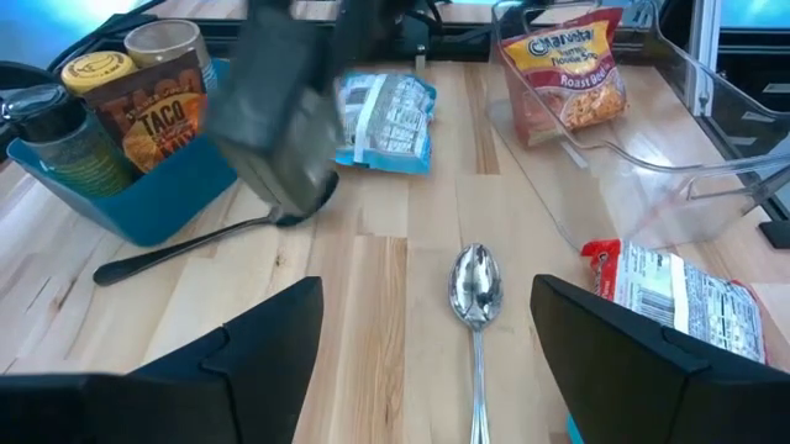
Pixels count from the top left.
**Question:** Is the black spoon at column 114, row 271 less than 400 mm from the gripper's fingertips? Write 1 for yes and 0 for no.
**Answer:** 1

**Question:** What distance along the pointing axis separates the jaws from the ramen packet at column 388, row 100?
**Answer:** 309 mm

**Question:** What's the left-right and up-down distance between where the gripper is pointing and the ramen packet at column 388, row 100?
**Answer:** left: 20 mm and up: 37 mm

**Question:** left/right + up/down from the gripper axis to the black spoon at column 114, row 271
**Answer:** left: 232 mm and down: 84 mm

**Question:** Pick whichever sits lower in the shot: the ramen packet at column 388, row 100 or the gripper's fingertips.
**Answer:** the gripper's fingertips

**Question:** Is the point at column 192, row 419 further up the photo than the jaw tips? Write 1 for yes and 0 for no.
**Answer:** 0

